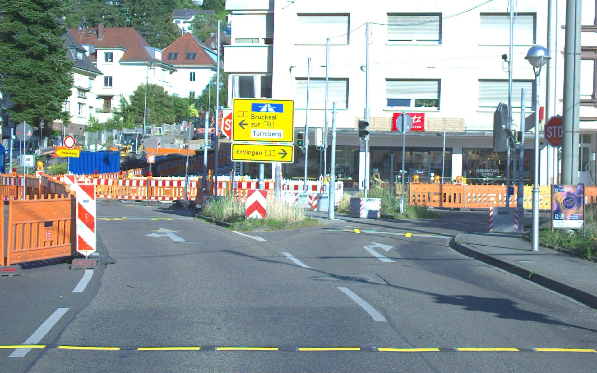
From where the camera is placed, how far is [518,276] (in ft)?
52.3

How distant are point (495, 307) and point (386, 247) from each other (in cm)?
914

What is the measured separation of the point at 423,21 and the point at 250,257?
105ft

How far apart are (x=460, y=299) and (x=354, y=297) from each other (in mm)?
1278

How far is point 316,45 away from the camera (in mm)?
49542

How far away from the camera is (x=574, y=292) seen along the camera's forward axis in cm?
1358

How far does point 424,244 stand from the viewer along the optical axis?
74.4 ft

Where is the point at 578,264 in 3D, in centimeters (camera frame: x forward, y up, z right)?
(1711, -130, 453)

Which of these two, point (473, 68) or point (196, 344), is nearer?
point (196, 344)

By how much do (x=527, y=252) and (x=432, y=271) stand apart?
3492mm

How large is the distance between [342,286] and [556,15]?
119 feet

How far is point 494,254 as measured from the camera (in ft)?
61.8

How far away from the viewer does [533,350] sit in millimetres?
9249

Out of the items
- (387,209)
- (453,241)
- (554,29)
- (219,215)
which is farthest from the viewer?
(554,29)

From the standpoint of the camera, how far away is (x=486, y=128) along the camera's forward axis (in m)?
48.0

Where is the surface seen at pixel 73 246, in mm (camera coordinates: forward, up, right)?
(16627, -998, -3479)

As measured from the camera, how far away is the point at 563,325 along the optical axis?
10.8 metres

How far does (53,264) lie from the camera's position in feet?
55.2

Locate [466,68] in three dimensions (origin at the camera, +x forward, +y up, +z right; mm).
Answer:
(48195, 5137, 7677)

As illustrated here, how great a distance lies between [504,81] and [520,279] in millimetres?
33652

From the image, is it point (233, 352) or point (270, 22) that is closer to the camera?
point (233, 352)

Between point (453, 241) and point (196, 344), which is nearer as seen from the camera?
point (196, 344)

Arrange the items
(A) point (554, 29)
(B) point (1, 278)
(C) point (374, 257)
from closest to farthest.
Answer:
(B) point (1, 278)
(C) point (374, 257)
(A) point (554, 29)
